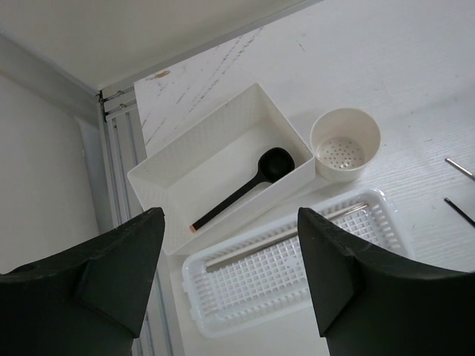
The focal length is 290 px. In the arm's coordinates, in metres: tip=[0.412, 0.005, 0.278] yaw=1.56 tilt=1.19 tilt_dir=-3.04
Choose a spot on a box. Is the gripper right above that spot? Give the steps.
Box: at (203, 166)
Going straight down, the gripper lands at: (284, 246)
Offset right in the picture ≈ -0.116 m
Offset up in the picture ≈ 0.120 m
Picture right, in the arm's axes = (cos(yaw), sin(yaw)) = (cos(1.56), sin(1.56)) = (0.011, 1.000)
Picture up, in the arm's axes = (-sin(yaw), cos(yaw)) = (-1.000, 0.011)
Move = offset right × picture right + offset up × picture up = -0.116 × (0.011, 1.000) + 0.120 × (-1.000, 0.011) = (-0.121, -0.115) m
New position = tip + move = (0.412, 0.005) + (-0.121, -0.115) = (0.291, -0.110) m
Length of the move = √((-0.121)² + (-0.115)²) = 0.167 m
Lined up (within 0.02 m)? 0.167 ≥ 0.02, so no
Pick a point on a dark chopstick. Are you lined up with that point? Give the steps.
Dark chopstick: at (447, 200)
Going straight down, the gripper lands at: (284, 246)
Offset right in the picture ≈ 0.202 m
Offset up in the picture ≈ 0.051 m
Picture right, in the arm's axes = (cos(yaw), sin(yaw)) = (cos(1.56), sin(1.56)) = (0.011, 1.000)
Picture up, in the arm's axes = (-sin(yaw), cos(yaw)) = (-1.000, 0.011)
Move = offset right × picture right + offset up × picture up = 0.202 × (0.011, 1.000) + 0.051 × (-1.000, 0.011) = (-0.049, 0.203) m
New position = tip + move = (0.412, 0.005) + (-0.049, 0.203) = (0.363, 0.208) m
Length of the move = √((-0.049)² + 0.203²) = 0.209 m
Lined up (within 0.02 m)? 0.209 ≥ 0.02, so no
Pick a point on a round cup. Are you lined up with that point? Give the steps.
Round cup: at (345, 135)
Going straight down, the gripper lands at: (284, 246)
Offset right in the picture ≈ 0.090 m
Offset up in the picture ≈ 0.146 m
Picture right, in the arm's axes = (cos(yaw), sin(yaw)) = (cos(1.56), sin(1.56)) = (0.011, 1.000)
Picture up, in the arm's axes = (-sin(yaw), cos(yaw)) = (-1.000, 0.011)
Move = offset right × picture right + offset up × picture up = 0.090 × (0.011, 1.000) + 0.146 × (-1.000, 0.011) = (-0.145, 0.092) m
New position = tip + move = (0.412, 0.005) + (-0.145, 0.092) = (0.267, 0.097) m
Length of the move = √((-0.145)² + 0.092²) = 0.172 m
Lined up (within 0.02 m)? 0.172 ≥ 0.02, so no
